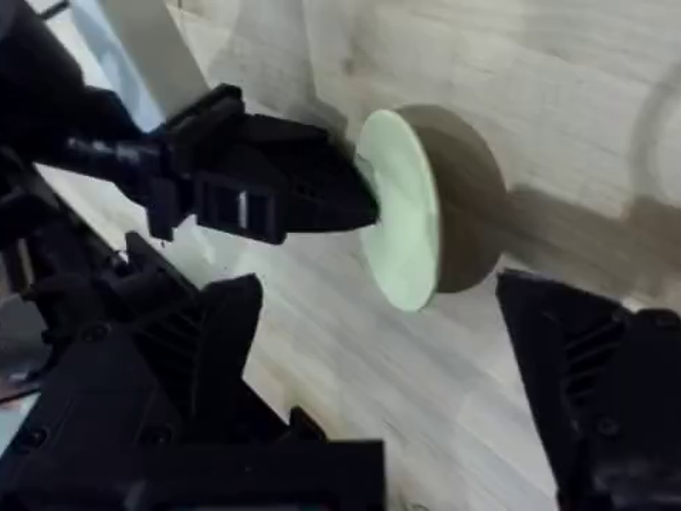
What's the as-the-crow-flies distance from the plate located at 399,226 to pixel 670,339 in cm? 18.1
Work out how far pixel 290,352 is from the camera's viewpoint. Measure in cm. 48.2
How much distance separates the camera from the plate located at 399,226 in cm? 29.8
depth of pixel 674,328
Measure in cm. 13.2
Depth to pixel 670,339, please. Measure in cm. 12.9
From pixel 674,328, how far is pixel 275,304 in cm? 37.3
